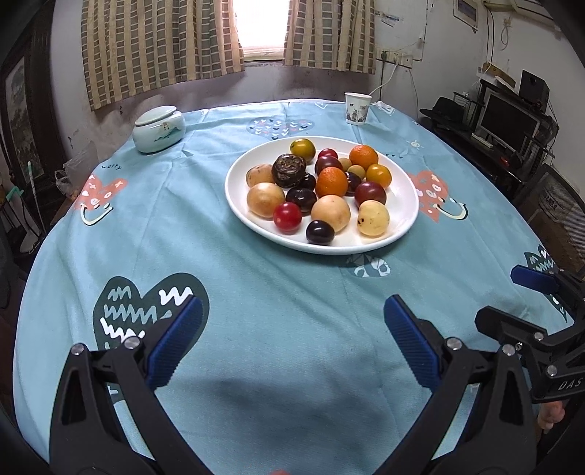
If I'm looking through this camera, how far away is the paper cup at pixel (356,103)?
A. 0.345 meters
B. 0.486 meters
=> B
How far is the red cherry at pixel (287,216) from where the picture was taken?
A. 0.233 meters
B. 0.749 meters
C. 0.418 meters
D. 0.130 meters
=> A
How much is the width of the red cherry at pixel (287,216)?
A. 0.071 meters
B. 0.046 meters
C. 0.030 meters
D. 0.110 meters
=> C
